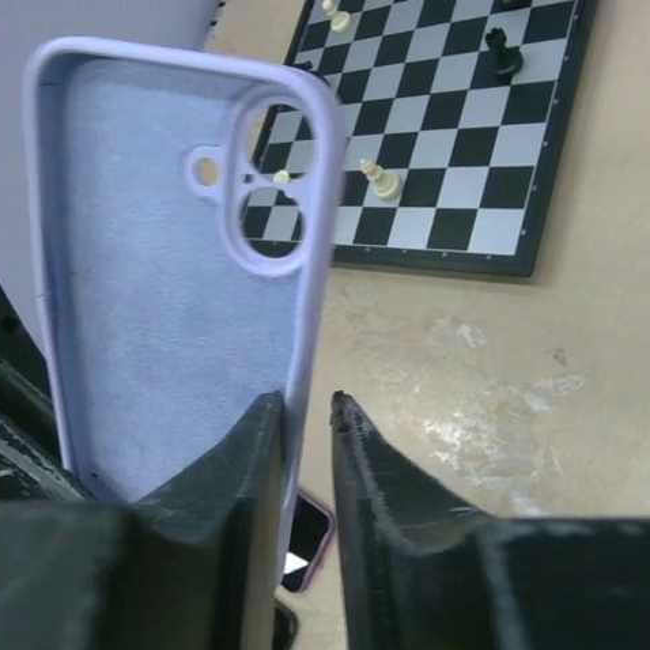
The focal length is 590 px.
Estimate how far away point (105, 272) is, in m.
0.156
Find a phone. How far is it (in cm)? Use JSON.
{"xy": [312, 531], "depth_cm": 46.8}
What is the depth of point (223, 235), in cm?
13.9
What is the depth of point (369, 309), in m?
0.503
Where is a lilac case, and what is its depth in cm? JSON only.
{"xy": [180, 316], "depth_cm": 15.2}
